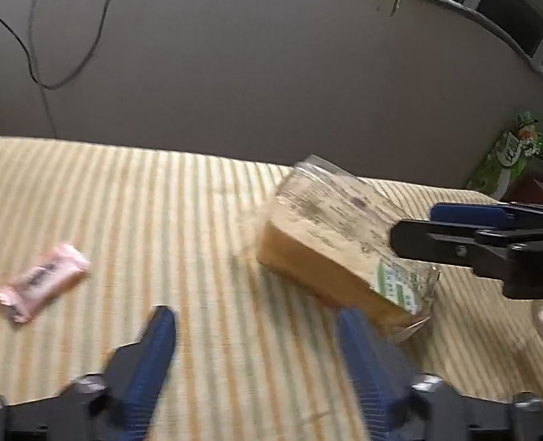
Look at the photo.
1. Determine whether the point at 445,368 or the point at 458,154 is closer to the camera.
point at 445,368
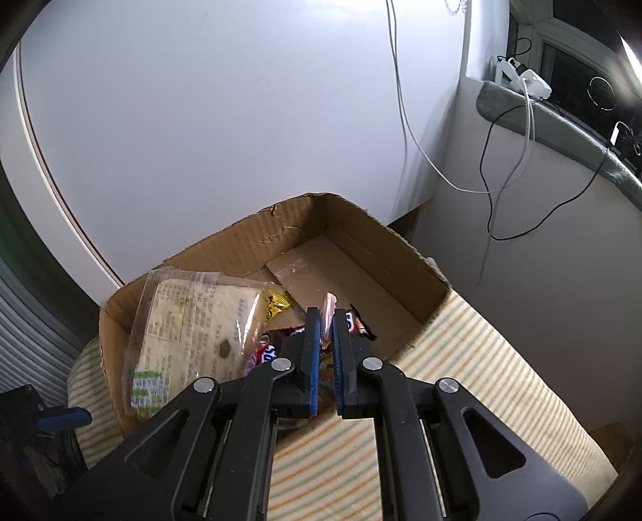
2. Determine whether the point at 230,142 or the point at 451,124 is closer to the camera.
point at 230,142
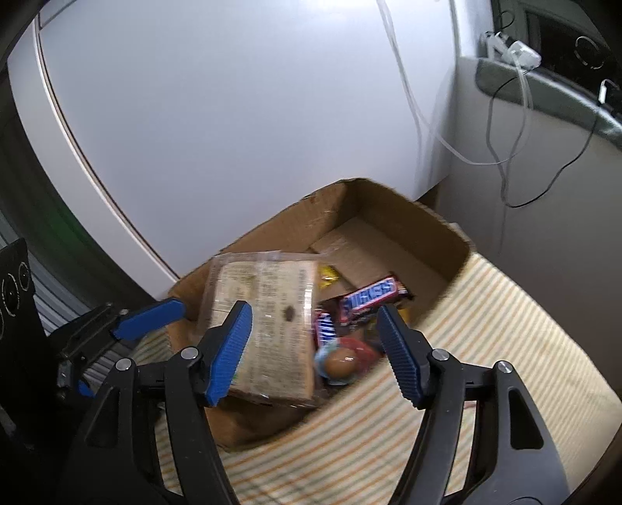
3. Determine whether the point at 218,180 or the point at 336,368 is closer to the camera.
point at 336,368
